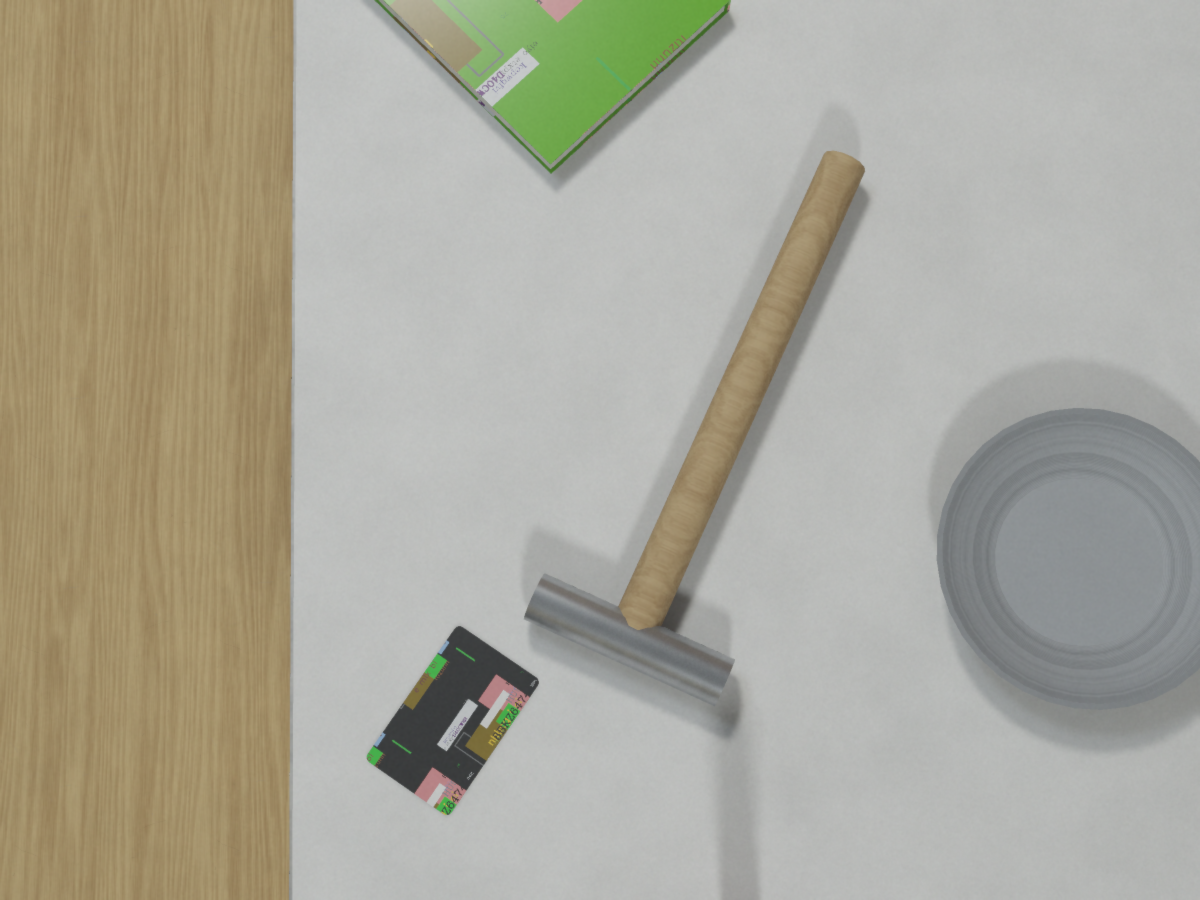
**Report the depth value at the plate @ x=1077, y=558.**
984 mm.

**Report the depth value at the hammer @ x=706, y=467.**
972 mm.

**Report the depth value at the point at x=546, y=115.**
1021 mm.

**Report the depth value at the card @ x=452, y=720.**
968 mm.

